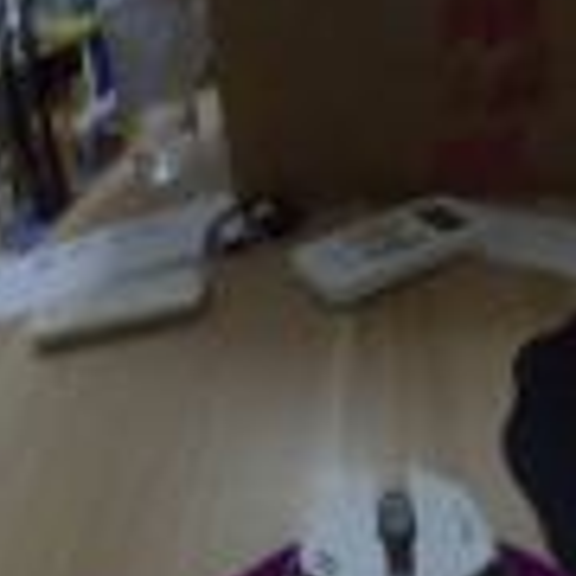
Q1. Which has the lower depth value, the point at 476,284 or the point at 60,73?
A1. Out of the point at 476,284 and the point at 60,73, closest to the camera is the point at 476,284.

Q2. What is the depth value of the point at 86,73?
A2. The point at 86,73 has a depth from the camera of 2810 millimeters.

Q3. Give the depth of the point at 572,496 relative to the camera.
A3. In camera coordinates, the point at 572,496 has a depth of 197 millimeters.

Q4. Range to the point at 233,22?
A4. The point at 233,22 has a depth from the camera of 365 millimeters.

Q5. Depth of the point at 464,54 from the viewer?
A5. The distance between the lens and the point at 464,54 is 366 millimeters.

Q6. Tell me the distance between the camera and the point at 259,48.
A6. The camera sees the point at 259,48 at a depth of 375 millimeters.

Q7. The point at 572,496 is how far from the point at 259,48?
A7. The straight-line distance between the point at 259,48 and the point at 572,496 is 342 millimeters.

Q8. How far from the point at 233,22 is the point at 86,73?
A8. The point at 86,73 and the point at 233,22 are 2868 millimeters apart.

